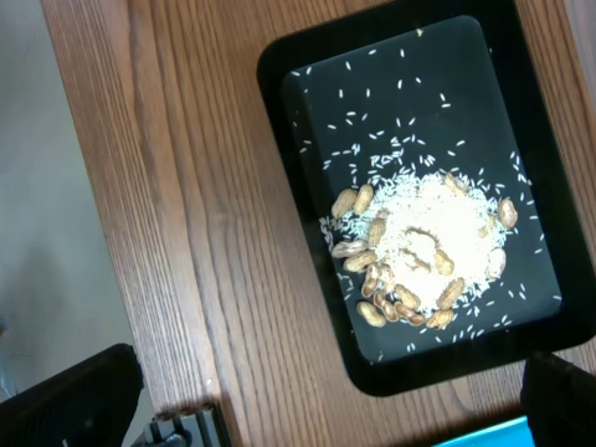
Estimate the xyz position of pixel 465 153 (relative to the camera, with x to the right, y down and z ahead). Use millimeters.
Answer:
(132, -55, 308)

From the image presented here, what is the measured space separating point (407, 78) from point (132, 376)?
0.293 m

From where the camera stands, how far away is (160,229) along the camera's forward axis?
1.151 feet

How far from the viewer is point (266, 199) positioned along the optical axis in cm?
33.6

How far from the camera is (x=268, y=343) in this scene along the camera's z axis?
34.0cm

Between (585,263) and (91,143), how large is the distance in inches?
15.92

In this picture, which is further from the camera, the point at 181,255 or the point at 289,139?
the point at 181,255

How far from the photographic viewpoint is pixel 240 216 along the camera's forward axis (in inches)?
13.39

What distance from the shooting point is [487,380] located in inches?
12.31

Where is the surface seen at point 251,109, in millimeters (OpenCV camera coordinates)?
(-37, -93, 335)

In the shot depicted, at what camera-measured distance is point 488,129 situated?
0.305m

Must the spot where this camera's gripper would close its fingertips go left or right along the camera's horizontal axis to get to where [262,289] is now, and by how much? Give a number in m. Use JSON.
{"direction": "left", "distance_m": 0.036}

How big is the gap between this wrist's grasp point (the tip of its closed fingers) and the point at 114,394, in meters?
0.046

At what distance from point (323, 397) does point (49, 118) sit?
1.241 m

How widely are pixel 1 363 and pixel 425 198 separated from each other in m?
1.444

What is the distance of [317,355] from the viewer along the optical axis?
333 millimetres

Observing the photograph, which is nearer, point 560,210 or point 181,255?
point 560,210

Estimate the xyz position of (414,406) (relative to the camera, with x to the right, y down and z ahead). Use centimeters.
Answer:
(9.5, 15.0, 32.2)

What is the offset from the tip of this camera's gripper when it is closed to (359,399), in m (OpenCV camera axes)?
(0.044, 0.111, 0.234)

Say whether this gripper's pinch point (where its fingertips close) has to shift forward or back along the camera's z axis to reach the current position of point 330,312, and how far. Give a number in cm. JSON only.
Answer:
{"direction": "forward", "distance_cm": 22.0}

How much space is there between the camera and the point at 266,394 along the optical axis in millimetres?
341

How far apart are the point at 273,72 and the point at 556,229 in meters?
0.250

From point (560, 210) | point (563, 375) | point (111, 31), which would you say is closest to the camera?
point (563, 375)

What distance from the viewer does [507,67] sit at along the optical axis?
291 millimetres

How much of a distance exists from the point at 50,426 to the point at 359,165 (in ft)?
0.915

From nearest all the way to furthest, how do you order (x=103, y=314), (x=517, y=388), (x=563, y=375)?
(x=563, y=375)
(x=517, y=388)
(x=103, y=314)

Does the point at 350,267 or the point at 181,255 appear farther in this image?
the point at 181,255
